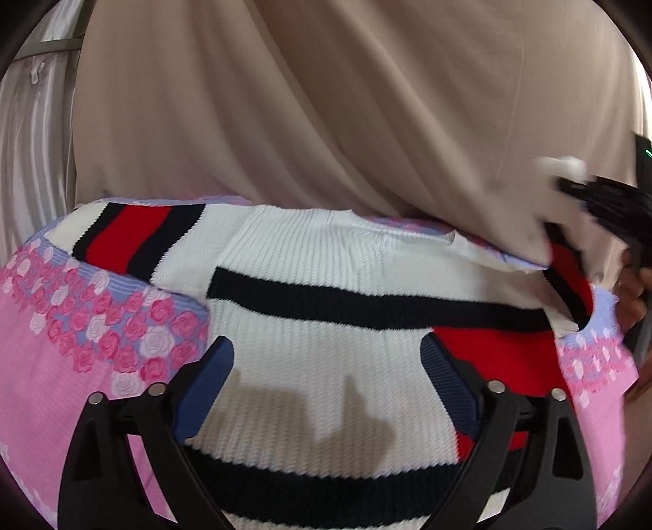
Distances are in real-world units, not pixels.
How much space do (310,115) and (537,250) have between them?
481 millimetres

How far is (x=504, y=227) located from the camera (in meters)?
0.356

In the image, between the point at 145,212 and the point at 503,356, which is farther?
the point at 145,212

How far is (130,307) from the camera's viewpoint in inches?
8.13

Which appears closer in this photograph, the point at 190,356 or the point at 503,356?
the point at 190,356

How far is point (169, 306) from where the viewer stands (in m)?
0.222

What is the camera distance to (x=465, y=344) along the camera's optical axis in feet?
0.782

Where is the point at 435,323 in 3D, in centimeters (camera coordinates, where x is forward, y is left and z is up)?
(25.4, -12.2, -6.4)

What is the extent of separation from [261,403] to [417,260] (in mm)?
258

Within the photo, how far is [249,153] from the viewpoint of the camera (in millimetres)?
341

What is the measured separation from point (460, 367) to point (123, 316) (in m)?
0.290

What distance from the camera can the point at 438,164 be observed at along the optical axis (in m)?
0.306

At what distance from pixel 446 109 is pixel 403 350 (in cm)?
30.2

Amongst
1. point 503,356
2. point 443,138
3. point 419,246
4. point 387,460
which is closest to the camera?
point 387,460

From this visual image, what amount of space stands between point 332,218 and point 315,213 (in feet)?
0.087

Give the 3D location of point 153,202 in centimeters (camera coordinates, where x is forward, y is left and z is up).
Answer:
(34.1, 28.8, 10.7)

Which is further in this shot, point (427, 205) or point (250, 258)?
point (427, 205)

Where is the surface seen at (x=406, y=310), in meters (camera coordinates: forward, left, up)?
(0.263, -0.090, -0.048)

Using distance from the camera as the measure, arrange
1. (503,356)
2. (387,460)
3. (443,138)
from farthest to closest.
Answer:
(443,138) → (503,356) → (387,460)

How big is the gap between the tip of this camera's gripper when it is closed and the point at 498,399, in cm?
9.2

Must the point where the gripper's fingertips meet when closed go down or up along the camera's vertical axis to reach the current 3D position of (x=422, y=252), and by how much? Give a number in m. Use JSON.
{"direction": "up", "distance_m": 0.053}

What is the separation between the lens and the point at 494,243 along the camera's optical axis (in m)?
0.394

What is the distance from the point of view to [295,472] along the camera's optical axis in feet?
0.431

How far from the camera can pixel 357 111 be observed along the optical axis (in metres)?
0.270

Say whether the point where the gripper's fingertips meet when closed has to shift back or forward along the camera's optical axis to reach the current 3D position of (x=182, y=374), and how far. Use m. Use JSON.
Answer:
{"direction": "back", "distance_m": 0.054}

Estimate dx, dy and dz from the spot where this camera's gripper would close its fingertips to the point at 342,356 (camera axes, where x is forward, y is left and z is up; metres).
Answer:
(0.082, -0.016, -0.045)

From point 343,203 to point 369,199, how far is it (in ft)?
0.154
